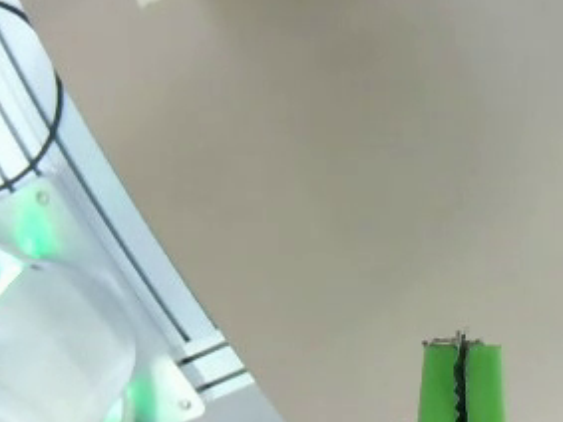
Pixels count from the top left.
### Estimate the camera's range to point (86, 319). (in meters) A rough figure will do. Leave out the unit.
0.54

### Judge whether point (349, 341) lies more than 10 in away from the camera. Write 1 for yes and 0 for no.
1

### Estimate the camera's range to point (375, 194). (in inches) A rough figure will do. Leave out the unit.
15

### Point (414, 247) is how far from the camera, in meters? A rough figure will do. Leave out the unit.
0.38

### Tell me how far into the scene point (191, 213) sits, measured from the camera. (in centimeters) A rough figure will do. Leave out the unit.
39

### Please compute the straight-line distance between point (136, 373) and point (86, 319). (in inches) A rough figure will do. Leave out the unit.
3

